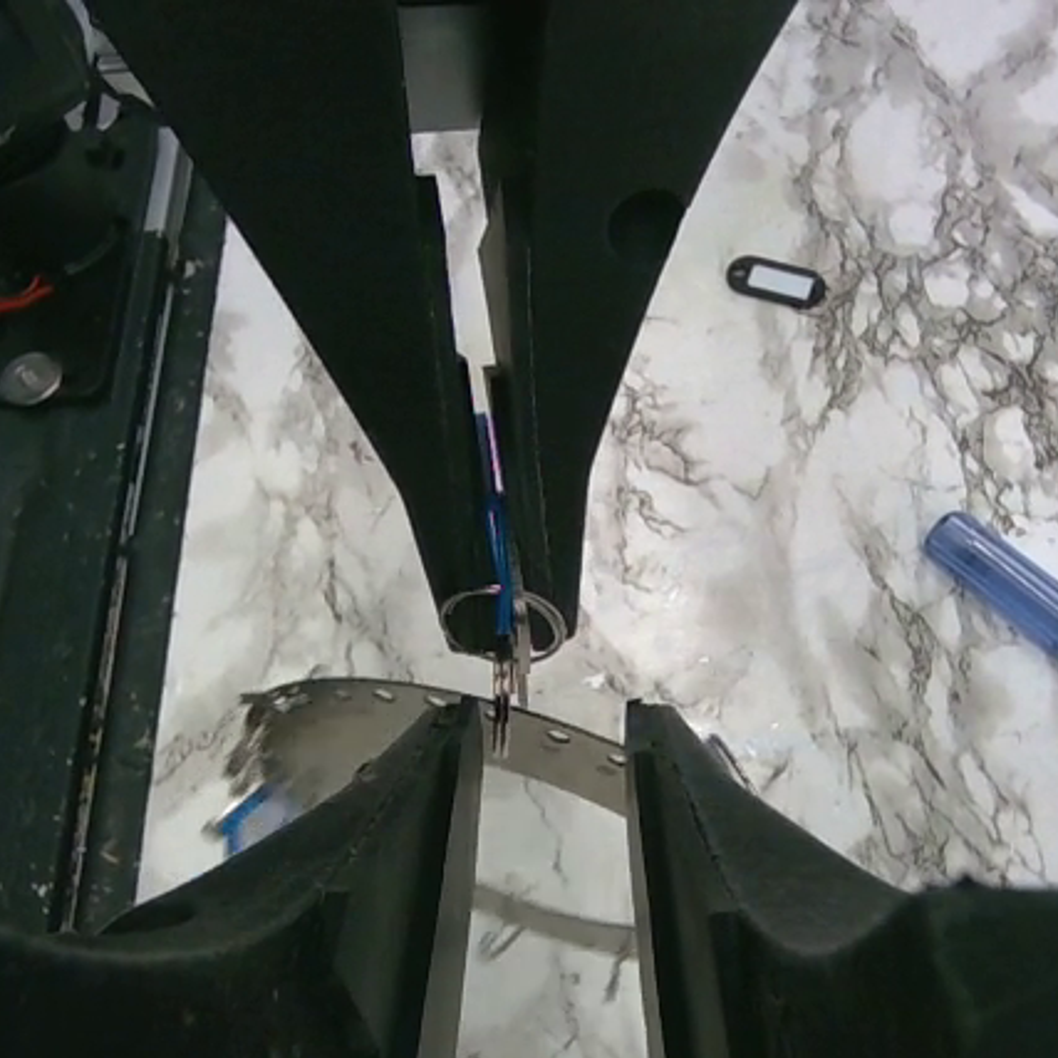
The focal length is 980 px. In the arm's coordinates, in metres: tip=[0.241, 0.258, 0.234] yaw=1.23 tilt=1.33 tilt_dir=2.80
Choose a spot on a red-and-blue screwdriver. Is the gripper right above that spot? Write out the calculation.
Red-and-blue screwdriver: at (984, 563)
Going straight down, the gripper lands at: (572, 933)
Gap right in the picture ≈ 0.164 m
Gap up in the picture ≈ 0.136 m
Picture right, in the arm's axes = (cos(yaw), sin(yaw)) = (cos(1.23), sin(1.23)) = (0.334, 0.942)
Picture up, in the arm's axes = (-sin(yaw), cos(yaw)) = (-0.942, 0.334)
Move = gap right × picture right + gap up × picture up = 0.164 × (0.334, 0.942) + 0.136 × (-0.942, 0.334) = (-0.073, 0.200) m
New position = tip + move = (0.241, 0.258) + (-0.073, 0.200) = (0.168, 0.458) m
Length of the move = √((-0.073)² + 0.200²) = 0.213 m
Lined up (within 0.02 m)? 0.213 ≥ 0.02, so no
